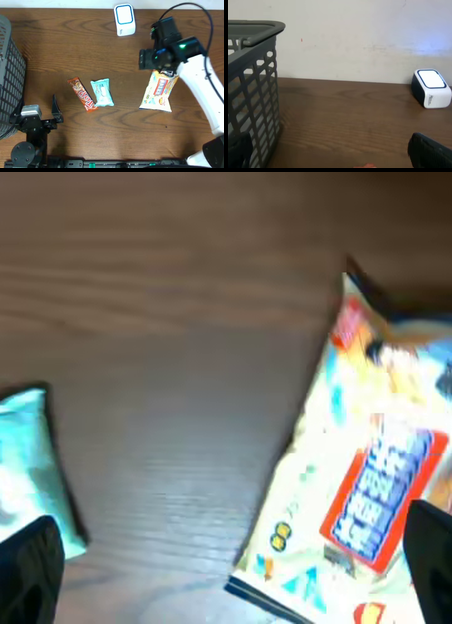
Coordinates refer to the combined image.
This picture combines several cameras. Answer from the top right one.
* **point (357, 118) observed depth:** 19.6 in.
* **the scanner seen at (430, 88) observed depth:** 20.8 in.
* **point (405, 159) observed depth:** 15.1 in.
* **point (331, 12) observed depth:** 22.8 in.
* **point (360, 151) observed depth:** 15.6 in.
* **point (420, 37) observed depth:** 23.5 in.
